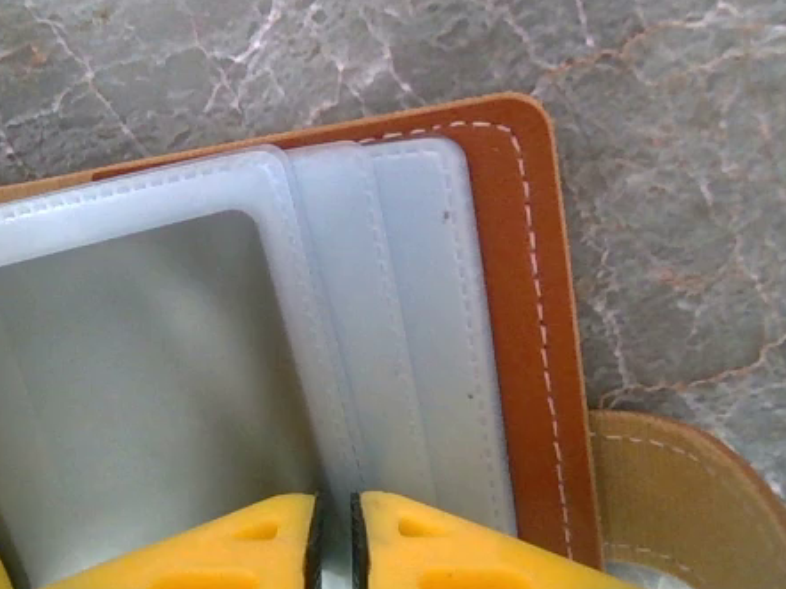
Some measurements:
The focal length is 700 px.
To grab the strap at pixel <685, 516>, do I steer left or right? right
